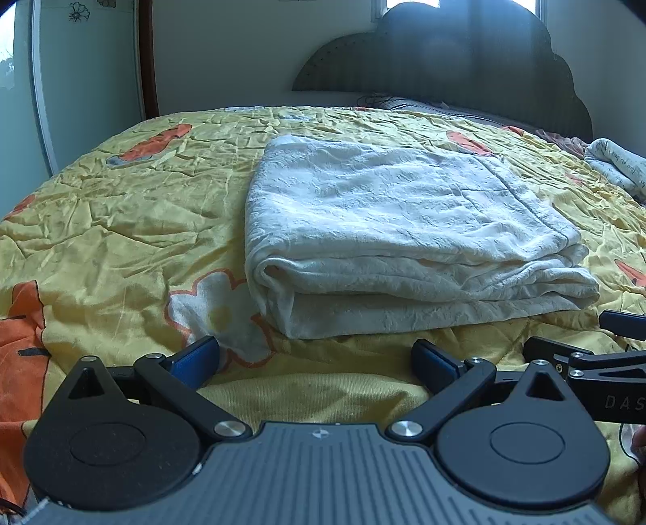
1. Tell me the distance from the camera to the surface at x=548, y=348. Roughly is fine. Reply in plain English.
From the viewpoint of this photo, the surface at x=548, y=348 is 0.12 m away.
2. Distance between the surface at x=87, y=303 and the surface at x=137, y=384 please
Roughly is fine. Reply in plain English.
Straight-line distance, the surface at x=87, y=303 to the surface at x=137, y=384: 0.11 m.
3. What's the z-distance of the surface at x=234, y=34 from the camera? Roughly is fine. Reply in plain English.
The surface at x=234, y=34 is at a depth of 1.05 m.
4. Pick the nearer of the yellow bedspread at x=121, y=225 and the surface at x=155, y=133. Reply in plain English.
Of the yellow bedspread at x=121, y=225 and the surface at x=155, y=133, nearest the camera position is the yellow bedspread at x=121, y=225.
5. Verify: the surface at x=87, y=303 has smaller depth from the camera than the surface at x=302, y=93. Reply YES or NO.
YES
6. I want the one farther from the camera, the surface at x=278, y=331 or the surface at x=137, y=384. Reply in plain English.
As for the surface at x=278, y=331 and the surface at x=137, y=384, the farther away is the surface at x=278, y=331.
